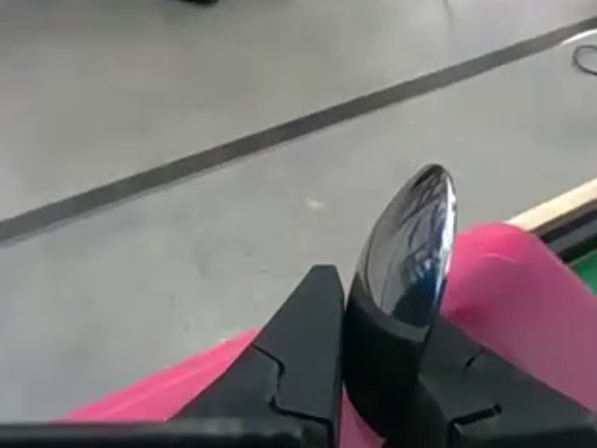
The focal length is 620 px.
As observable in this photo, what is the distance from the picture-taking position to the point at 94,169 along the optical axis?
5.410 feet

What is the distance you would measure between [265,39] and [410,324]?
2044mm

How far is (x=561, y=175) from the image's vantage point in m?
1.539

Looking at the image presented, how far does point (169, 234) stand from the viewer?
4.871ft

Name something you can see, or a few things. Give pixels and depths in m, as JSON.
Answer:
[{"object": "shiny oval metal bowl", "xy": [412, 242], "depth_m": 0.086}]

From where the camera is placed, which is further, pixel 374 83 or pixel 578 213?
pixel 374 83

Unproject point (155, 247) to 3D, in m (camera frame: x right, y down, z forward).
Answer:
(-0.335, 0.055, 1.459)

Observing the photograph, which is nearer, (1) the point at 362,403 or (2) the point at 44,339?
(1) the point at 362,403

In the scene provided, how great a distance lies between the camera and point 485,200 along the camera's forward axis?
1.500m

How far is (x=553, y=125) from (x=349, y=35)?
720 mm

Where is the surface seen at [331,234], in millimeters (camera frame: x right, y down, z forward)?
(78, 23, 1458)

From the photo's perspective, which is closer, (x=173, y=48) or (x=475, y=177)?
(x=475, y=177)

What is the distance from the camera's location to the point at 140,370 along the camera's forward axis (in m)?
1.244

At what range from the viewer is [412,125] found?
66.94 inches

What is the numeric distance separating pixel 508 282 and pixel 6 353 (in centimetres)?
124.3

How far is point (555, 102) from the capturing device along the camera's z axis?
172.9cm

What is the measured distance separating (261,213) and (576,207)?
118.7cm

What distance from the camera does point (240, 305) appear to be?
1.338 metres
